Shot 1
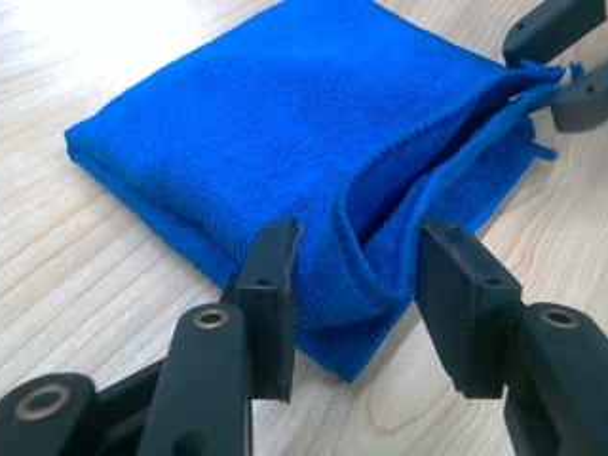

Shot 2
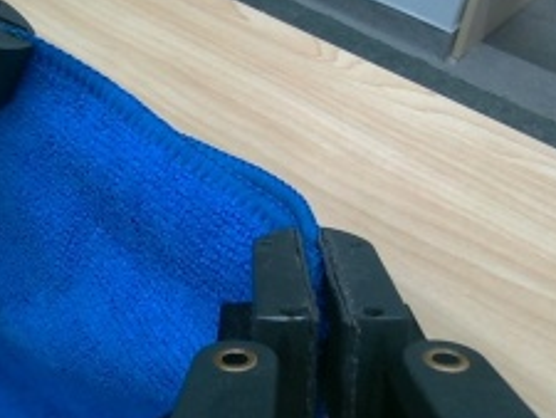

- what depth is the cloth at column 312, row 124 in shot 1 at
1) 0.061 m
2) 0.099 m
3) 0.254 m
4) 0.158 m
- 4
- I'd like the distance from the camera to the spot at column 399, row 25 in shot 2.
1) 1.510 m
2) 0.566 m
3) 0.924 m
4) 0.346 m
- 1
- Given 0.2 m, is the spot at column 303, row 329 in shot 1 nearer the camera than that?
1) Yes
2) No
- 1
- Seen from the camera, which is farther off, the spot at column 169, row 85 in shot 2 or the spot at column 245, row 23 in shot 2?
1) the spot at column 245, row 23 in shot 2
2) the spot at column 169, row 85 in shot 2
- 1
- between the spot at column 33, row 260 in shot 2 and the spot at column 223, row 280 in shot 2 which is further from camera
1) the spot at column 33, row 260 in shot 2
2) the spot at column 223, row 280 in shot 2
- 1
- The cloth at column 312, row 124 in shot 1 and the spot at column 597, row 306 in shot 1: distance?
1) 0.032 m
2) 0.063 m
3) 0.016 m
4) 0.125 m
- 4
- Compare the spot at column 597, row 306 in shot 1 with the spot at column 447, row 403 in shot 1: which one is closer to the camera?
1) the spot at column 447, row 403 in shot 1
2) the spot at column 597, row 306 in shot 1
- 1
